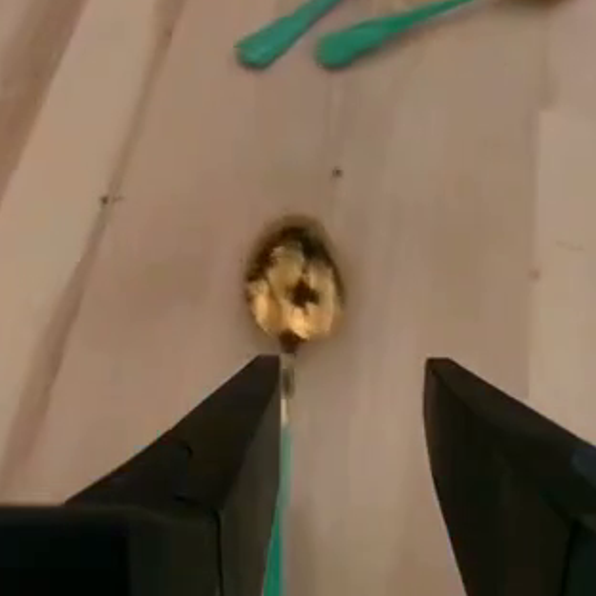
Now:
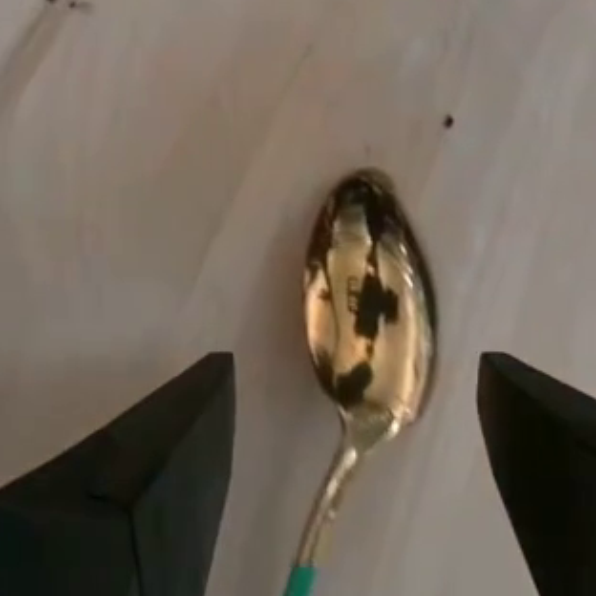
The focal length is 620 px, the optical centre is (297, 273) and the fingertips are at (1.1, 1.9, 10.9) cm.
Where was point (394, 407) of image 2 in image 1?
[317, 338]
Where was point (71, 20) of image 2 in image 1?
[115, 208]
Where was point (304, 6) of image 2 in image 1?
[229, 151]
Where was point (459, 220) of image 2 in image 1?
[362, 224]
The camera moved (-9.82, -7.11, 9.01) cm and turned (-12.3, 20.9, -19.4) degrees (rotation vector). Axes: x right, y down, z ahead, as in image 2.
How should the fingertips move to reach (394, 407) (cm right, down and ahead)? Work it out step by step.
In image 1: (317, 338)
Lens distortion: small
Without the rotation = (317, 338) rotated by (12.3, -20.9, 19.4) degrees = (85, 168)
Disparity in x = 85 - 394 = -309 px
Pixels from centre = 85 - 297 = -212 px
Depth = (focal length * move right - pixels from centre * move ahead) / disparity = (620 * (-9.82) - (-212) * 9.01) / (-309) = (-6088.4 - (-1910.12)) / (-309) = -4178.28 / (-309) = 13.5 cm
Right of the camera = (x - centre x) * depth / focal length = (394 - 297) * 13.5 / 620 = 2.1 cm
Down from the camera = (y - centre y) * depth / focal length = (407 - 273) * 13.5 / 620 = 2.9 cm
From the fingertips = (right, down, depth) - fingertips = (2.1, 2.9, 13.5) - (1.1, 1.9, 10.9) = (1.0, 1.0, 2.6) cm
Between the fingers? no
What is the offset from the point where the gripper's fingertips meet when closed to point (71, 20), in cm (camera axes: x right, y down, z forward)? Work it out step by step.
In image 1: (115, 208)
Lens distortion: small
Without the rotation = (115, 208) rotated by (12.3, -20.9, 19.4) degrees = (-123, -78)
Disparity in x = -123 - 71 = -194 px
Pixels from centre = -123 - 297 = -420 px
Depth = (focal length * move right - pixels from centre * move ahead) / disparity = (620 * (-9.82) - (-420) * 9.01) / (-194) = (-6088.4 - (-3784.2)) / (-194) = -2304.2 / (-194) = 11.9 cm
Right of the camera = (x - centre x) * depth / focal length = (71 - 297) * 11.9 / 620 = -4.3 cm
Down from the camera = (y - centre y) * depth / focal length = (20 - 273) * 11.9 / 620 = -4.9 cm
From the fingertips = (right, down, depth) - fingertips = (-4.3, -4.9, 11.9) - (1.1, 1.9, 10.9) = (-5.4, -6.8, 1.0) cm
Between the fingers? no
